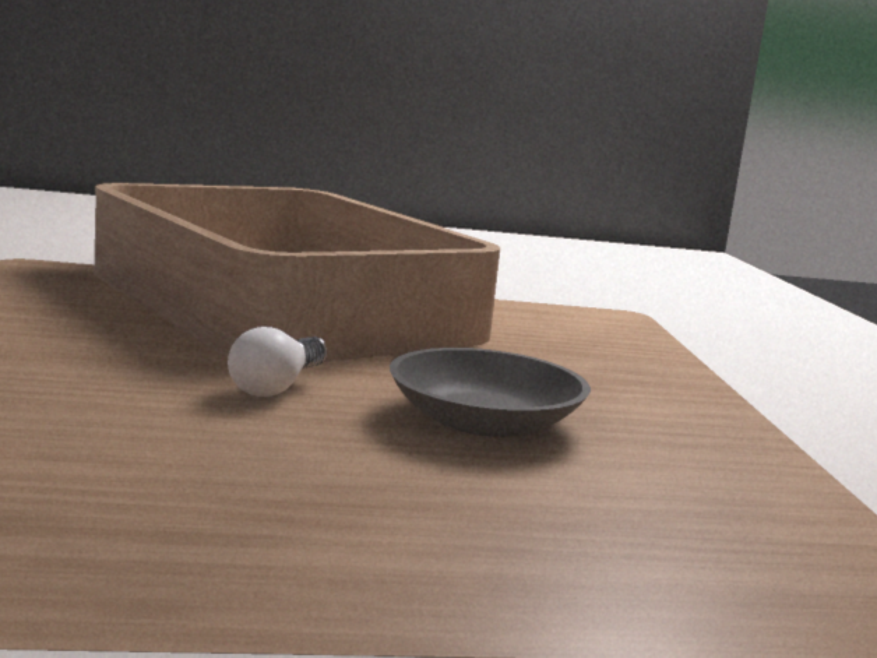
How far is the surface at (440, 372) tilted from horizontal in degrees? approx. 47°
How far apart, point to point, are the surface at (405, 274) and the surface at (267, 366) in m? approx. 0.100 m
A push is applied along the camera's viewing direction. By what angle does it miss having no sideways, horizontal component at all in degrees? approx. 76°
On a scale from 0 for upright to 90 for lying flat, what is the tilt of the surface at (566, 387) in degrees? approx. 36°
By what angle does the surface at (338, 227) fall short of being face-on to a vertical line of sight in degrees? approx. 90°
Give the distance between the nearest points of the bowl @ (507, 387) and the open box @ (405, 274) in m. approx. 0.048 m
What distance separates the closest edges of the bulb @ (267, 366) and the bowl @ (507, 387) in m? approx. 0.030 m
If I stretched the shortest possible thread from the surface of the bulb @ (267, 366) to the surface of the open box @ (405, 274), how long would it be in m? approx. 0.018 m
